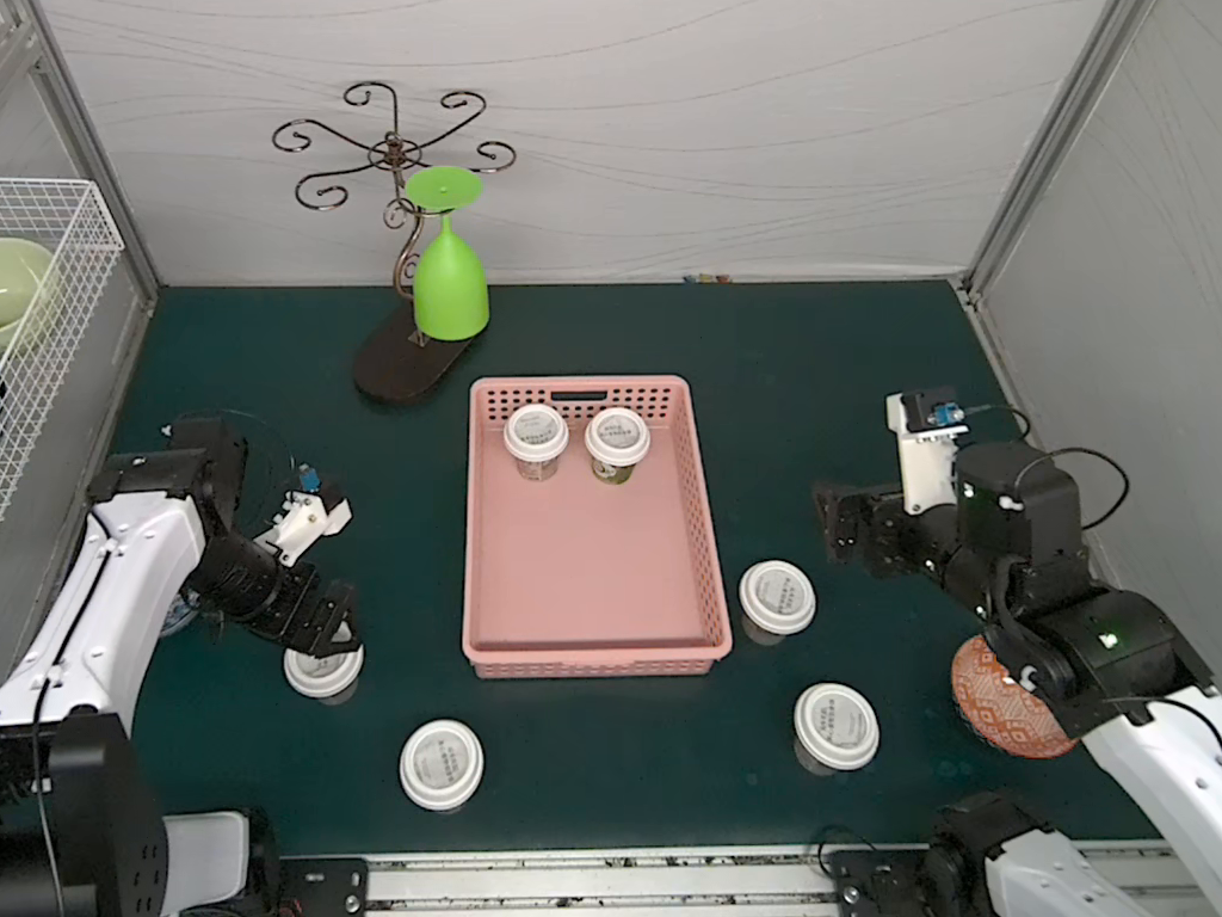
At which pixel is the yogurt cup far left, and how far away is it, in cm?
(537, 434), 99.2 cm
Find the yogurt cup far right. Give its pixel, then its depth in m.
(617, 437), 0.997 m
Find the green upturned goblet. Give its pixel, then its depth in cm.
(445, 307), 93.1 cm
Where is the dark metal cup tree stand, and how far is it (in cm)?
(401, 363), 112.5 cm
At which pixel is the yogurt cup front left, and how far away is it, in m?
(440, 765), 0.765 m
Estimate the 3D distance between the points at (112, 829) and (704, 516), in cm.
62.9
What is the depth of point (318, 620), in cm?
71.5
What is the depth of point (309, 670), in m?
0.82
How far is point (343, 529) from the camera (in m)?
0.80
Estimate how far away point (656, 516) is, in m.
0.99
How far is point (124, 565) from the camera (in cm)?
52.3
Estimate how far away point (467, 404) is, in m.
1.01
